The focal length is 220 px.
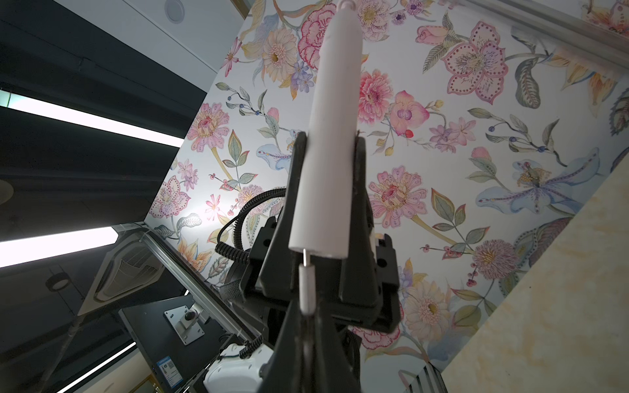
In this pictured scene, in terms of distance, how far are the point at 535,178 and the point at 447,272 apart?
0.911 ft

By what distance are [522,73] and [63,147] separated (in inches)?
107.29

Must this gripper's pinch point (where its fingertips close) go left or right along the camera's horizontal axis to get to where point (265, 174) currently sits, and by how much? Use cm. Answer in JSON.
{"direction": "left", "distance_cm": 12.9}

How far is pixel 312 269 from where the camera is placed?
0.084 meters

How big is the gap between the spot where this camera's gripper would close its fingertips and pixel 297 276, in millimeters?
15

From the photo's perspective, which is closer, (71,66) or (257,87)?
(257,87)

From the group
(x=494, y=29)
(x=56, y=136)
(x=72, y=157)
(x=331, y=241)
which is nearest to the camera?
(x=331, y=241)

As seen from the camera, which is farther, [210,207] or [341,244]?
[210,207]

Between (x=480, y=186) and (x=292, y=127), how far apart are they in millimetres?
502

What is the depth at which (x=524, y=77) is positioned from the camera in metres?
0.502

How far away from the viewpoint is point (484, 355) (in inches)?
16.45

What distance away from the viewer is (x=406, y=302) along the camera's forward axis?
22.07 inches

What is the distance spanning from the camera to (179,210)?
768 mm

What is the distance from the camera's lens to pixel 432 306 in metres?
0.544

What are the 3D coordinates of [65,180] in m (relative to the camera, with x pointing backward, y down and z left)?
(-1.833, -0.062, 2.025)

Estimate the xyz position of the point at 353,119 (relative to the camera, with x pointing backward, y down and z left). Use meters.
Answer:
(-0.098, -0.029, -0.020)

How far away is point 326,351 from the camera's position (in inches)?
2.60

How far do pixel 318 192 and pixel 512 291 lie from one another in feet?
1.904

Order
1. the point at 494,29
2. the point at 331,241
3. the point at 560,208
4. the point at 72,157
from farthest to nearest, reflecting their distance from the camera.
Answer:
the point at 72,157
the point at 494,29
the point at 560,208
the point at 331,241

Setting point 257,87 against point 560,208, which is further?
point 257,87

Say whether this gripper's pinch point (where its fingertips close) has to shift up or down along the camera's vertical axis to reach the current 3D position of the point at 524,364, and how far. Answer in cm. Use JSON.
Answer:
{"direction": "down", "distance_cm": 20.9}

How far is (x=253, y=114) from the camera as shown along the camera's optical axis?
0.689 meters

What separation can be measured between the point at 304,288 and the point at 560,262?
56.2 cm

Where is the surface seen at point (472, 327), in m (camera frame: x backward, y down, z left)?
(-0.515, 0.304, -0.389)

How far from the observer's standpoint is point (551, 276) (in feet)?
1.290

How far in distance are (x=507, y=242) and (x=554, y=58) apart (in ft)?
1.298

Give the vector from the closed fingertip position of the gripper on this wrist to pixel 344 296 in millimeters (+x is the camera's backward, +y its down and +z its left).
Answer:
(-3, -6, -16)
